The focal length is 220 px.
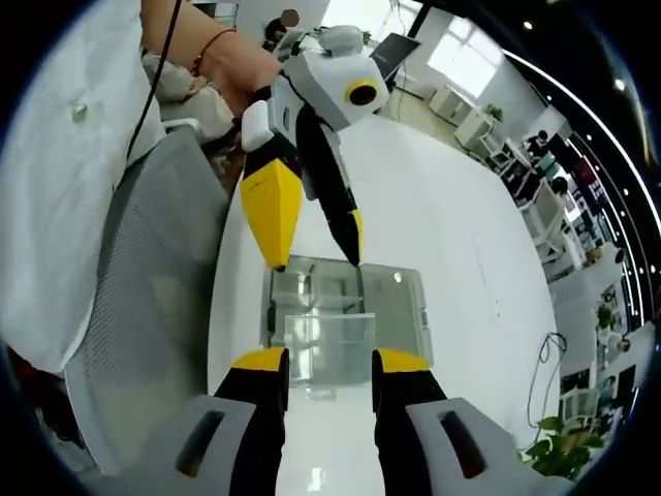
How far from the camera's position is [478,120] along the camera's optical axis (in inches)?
96.99

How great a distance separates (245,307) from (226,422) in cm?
23.8

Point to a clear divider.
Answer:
(328, 346)

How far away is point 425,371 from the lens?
0.245 ft

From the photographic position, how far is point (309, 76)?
0.12 meters

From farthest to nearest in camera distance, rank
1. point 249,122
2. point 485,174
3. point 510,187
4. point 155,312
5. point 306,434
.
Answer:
point 510,187 → point 485,174 → point 306,434 → point 155,312 → point 249,122

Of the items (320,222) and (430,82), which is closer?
(320,222)

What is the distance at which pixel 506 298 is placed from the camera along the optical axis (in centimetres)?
44.6

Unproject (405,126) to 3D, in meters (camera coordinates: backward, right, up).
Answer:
(-0.715, 0.289, 0.490)

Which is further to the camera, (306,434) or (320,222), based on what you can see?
(320,222)

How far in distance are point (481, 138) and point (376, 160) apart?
134.50 inches

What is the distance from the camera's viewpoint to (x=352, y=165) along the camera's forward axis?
473 millimetres

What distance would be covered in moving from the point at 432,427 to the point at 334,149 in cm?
20.7

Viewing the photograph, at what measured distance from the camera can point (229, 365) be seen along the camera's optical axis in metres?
0.23

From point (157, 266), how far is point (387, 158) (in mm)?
562

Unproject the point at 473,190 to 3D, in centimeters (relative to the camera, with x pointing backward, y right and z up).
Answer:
(-64.9, 51.6, 22.4)

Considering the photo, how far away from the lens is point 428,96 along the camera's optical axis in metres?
3.60

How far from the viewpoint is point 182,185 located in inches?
8.86
